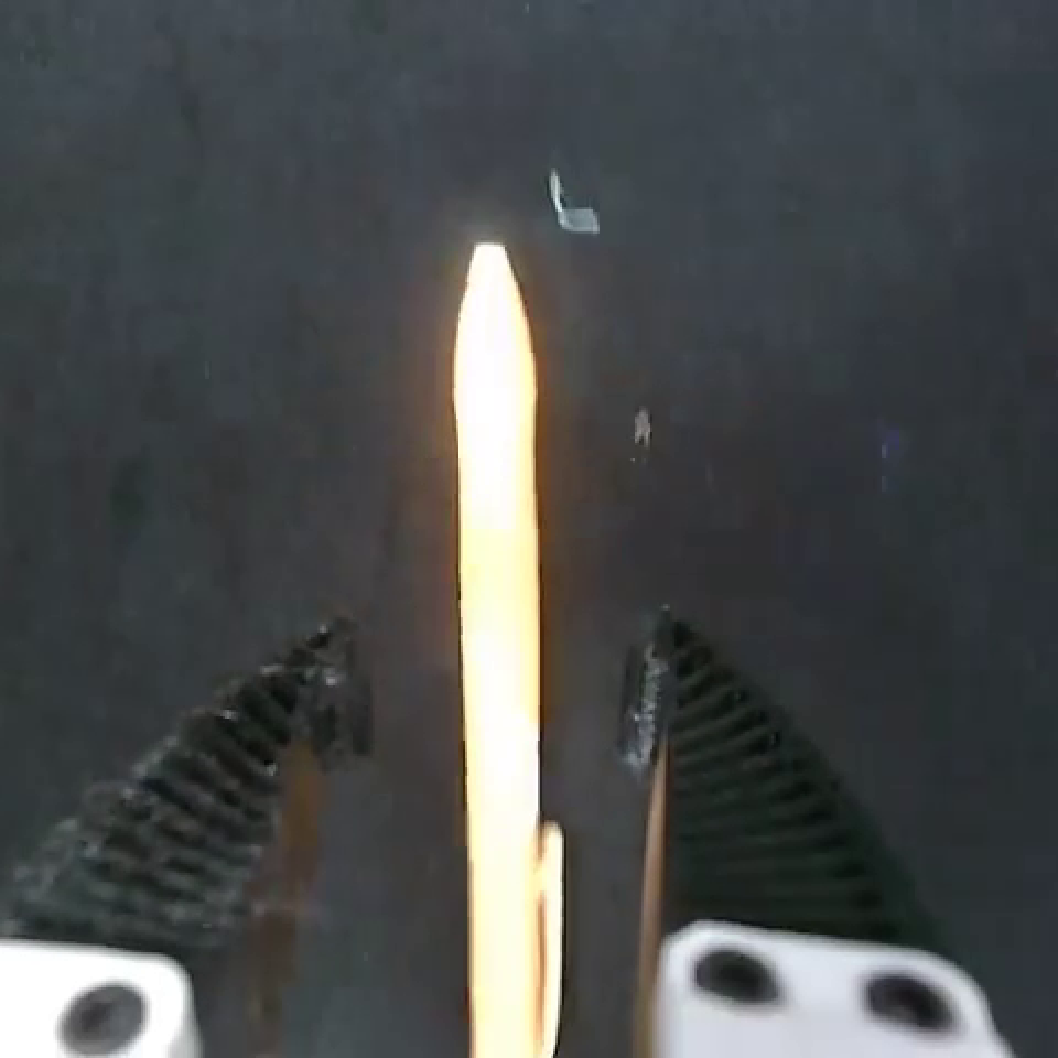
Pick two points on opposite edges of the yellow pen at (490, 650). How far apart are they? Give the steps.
Physical size: about 1.1 cm
Edges: (461, 651), (538, 649)
Apparent size = sqrt((538 - 461)^2 + (651 - 649)^2) = 77 px
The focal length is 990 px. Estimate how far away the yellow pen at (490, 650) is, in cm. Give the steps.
Distance = focal length * physical size / apparent size = 990 * 1.1 / 77 = 14.1 cm
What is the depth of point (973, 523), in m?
0.146
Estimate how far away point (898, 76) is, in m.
0.129
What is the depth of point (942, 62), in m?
0.129
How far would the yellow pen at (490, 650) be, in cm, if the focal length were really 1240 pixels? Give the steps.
Distance = focal length * physical size / apparent size = 1240 * 1.1 / 77 = 17.7 cm
